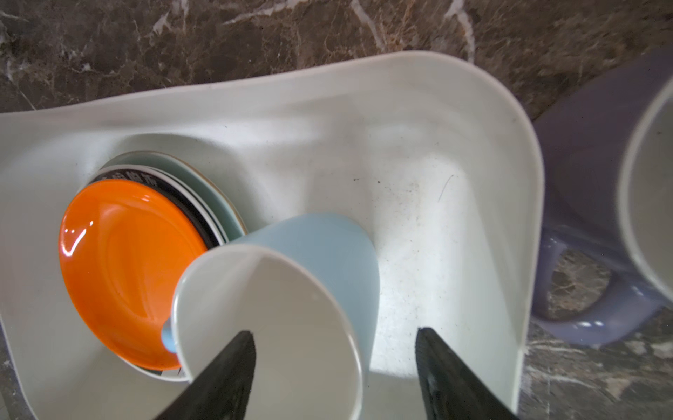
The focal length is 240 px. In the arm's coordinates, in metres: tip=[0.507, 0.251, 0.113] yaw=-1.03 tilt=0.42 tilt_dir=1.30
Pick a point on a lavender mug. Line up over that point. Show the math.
Lavender mug: at (606, 130)
Where the gripper would land: (369, 258)
Gap right in the image ~ 0.086 m
Gap up in the image ~ 0.075 m
Image right, in the arm's axes = (cos(yaw), sin(yaw)) = (cos(-1.03), sin(-1.03)) = (0.515, -0.857)
Image up, in the arm's axes = (-sin(yaw), cos(yaw)) = (0.857, 0.515)
Move = gap right * image right + gap up * image up = 0.086 * (0.515, -0.857) + 0.075 * (0.857, 0.515) = (0.109, -0.035) m
New position = tip + move = (0.507, 0.251) + (0.109, -0.035) = (0.616, 0.216) m
Length of the move = sqrt(0.109**2 + (-0.035)**2) = 0.114 m
Lined up already (within 0.02 m)? 0.114 >= 0.02, so no
